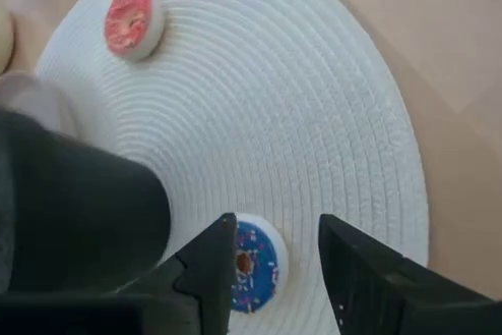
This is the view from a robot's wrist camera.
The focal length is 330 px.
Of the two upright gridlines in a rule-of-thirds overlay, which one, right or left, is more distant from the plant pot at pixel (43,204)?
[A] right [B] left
[A] right
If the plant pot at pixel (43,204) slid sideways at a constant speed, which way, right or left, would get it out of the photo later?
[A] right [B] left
[A] right
